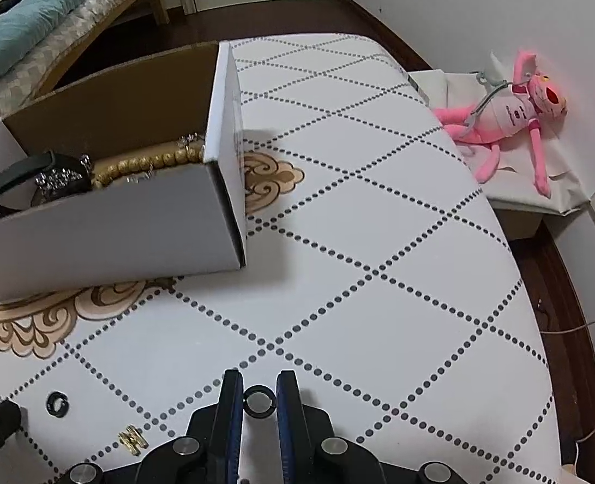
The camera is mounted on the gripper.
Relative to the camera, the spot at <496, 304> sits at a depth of 15.2 centimetres.
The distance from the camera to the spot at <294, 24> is 146.3 centimetres.
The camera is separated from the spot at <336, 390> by 13.2 centimetres.
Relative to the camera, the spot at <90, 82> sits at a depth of 17.1 centimetres.
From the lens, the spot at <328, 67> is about 28.6 centimetres away.
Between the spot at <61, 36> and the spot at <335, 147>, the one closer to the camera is the spot at <335, 147>.
